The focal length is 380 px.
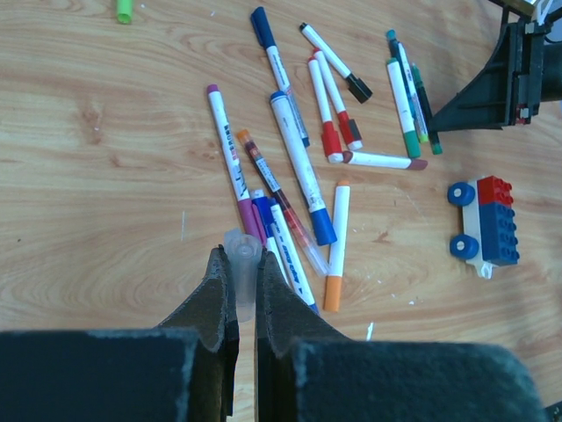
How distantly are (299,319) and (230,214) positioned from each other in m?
0.223

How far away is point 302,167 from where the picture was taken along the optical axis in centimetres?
33.8

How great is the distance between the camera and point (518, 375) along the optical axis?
0.034 metres

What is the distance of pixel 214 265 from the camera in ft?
0.395

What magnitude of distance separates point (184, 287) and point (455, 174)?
14.61 inches

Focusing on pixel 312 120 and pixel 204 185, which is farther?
pixel 312 120

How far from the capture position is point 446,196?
0.465 m

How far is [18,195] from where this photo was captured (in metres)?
0.223

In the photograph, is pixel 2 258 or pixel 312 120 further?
pixel 312 120

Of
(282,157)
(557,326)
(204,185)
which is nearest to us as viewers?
(204,185)

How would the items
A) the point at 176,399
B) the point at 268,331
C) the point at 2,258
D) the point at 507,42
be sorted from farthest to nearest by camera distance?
the point at 507,42, the point at 2,258, the point at 268,331, the point at 176,399

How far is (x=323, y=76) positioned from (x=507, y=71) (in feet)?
0.616

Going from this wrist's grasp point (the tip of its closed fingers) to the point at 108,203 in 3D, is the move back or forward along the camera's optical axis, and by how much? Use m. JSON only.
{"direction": "forward", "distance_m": 0.103}

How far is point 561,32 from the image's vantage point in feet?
2.536

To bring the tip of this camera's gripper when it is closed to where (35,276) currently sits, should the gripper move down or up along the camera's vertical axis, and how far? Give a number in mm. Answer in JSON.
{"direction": "down", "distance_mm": 21}

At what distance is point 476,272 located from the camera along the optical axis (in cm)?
45.9

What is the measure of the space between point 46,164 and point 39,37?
94mm

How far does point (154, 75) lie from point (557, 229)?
1.998 feet

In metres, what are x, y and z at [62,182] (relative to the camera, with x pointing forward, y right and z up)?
(0.239, -0.144, 0.019)

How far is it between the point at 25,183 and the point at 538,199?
25.66 inches

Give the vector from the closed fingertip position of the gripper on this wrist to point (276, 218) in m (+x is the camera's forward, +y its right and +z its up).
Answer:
(0.164, 0.009, 0.013)

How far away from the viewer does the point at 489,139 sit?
552 millimetres

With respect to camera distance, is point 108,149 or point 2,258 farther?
point 108,149

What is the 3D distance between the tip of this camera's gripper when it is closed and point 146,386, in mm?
118

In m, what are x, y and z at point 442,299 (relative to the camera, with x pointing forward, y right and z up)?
(0.415, 0.170, -0.094)

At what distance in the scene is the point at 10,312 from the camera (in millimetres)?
208

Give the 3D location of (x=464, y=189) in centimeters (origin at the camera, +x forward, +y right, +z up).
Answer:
(44.9, 20.9, 2.4)
